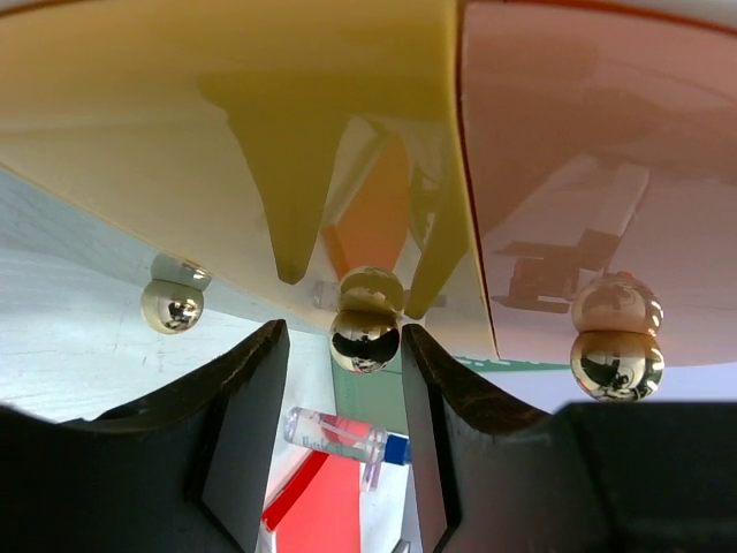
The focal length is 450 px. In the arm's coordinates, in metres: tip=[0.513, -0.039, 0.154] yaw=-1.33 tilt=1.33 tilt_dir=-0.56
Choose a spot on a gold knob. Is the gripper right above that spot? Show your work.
Gold knob: pixel (365, 340)
Where the gripper would land: (343, 331)
Gap right in the image ~ -0.010 m, ignoring height (the point only appears right of the landing spot because of the viewpoint)
Gap up in the image ~ 0.000 m
Image right, in the arm's axes = (cos(yaw), sin(yaw)) = (cos(-1.33), sin(-1.33)) = (0.238, -0.971)
Image up, in the arm's axes = (-sin(yaw), cos(yaw)) = (0.971, 0.238)
Move = gap right * image right + gap up * image up = -0.010 * (0.238, -0.971) + 0.000 * (0.971, 0.238) = (-0.002, 0.010) m
Target = tip + move = (0.513, -0.039) + (-0.002, 0.010) = (0.511, -0.029) m
Distance to move = sqrt((-0.002)**2 + 0.010**2) = 0.010 m
Lined up (within 0.02 m)? 0.010 < 0.02, so yes
